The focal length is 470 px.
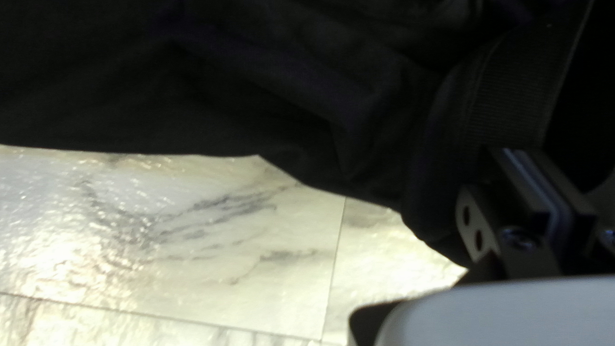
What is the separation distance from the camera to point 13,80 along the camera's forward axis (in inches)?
7.84

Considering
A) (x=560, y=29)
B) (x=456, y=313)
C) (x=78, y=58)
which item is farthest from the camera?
(x=78, y=58)

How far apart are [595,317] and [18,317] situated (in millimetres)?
220

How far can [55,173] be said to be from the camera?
20.8 cm

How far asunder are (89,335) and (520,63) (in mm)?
204

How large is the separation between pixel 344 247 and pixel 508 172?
0.102m

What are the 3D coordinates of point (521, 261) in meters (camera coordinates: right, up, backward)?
(0.047, -0.020, -0.102)

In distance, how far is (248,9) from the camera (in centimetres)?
20.9

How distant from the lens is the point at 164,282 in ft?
0.689

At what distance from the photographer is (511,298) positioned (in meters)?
0.074

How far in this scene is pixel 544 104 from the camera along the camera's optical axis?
0.146m

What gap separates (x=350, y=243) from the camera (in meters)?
0.219

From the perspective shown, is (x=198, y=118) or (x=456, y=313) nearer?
(x=456, y=313)

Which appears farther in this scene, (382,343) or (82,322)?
(82,322)

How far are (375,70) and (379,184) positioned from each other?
50mm

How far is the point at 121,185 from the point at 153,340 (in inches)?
2.78

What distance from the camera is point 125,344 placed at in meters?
0.207

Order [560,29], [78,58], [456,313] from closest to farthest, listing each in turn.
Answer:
1. [456,313]
2. [560,29]
3. [78,58]

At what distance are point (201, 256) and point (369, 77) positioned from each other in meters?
0.109

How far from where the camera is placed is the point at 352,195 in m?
0.214

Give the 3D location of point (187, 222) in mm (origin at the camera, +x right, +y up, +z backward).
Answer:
(-54, -22, -212)

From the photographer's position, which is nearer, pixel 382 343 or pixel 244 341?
pixel 382 343

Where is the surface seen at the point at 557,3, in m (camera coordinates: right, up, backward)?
(0.110, 0.075, -0.206)
